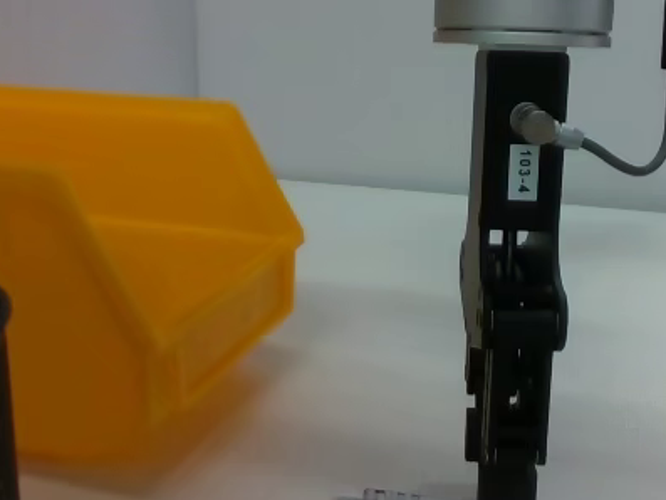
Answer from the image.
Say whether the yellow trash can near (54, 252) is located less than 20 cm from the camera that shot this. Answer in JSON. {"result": false}
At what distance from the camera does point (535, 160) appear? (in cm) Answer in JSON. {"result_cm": 29.0}
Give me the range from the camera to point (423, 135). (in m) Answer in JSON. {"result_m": 0.783}
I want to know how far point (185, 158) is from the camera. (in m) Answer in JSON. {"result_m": 0.470}
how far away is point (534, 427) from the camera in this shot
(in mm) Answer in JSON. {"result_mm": 302}
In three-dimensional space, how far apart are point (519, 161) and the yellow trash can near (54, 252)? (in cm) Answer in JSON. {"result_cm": 16.5}
